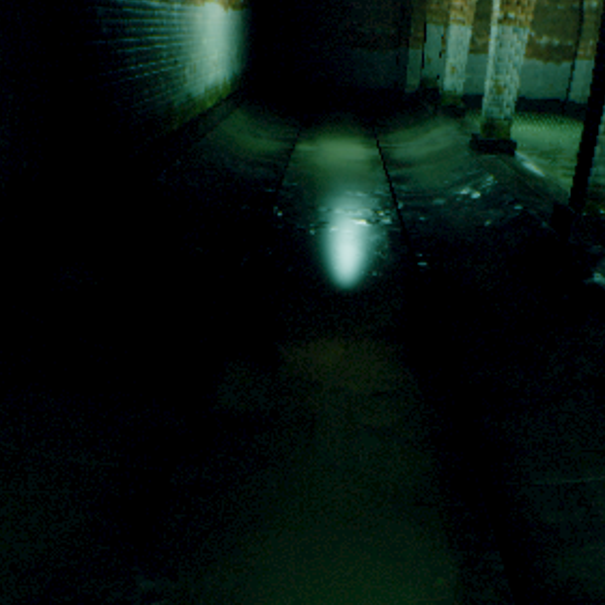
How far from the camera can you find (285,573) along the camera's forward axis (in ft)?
9.71

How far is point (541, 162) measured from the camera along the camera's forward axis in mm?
12713

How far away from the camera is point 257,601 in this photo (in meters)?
2.80

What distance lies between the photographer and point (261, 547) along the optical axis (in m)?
3.12

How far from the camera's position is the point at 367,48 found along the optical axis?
20.4 meters

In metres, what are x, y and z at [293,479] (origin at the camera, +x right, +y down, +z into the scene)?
(-0.03, 0.97, 3.63)

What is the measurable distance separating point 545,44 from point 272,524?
20.0 meters

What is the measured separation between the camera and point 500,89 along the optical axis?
35.7 feet

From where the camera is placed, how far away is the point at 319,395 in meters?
4.52

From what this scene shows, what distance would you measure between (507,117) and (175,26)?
5.08 meters

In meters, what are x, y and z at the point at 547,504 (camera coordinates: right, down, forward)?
(1.22, 1.01, 3.23)

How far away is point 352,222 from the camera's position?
8740 millimetres

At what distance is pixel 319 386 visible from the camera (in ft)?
15.2

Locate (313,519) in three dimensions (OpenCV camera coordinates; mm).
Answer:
(63, 1093, 3313)
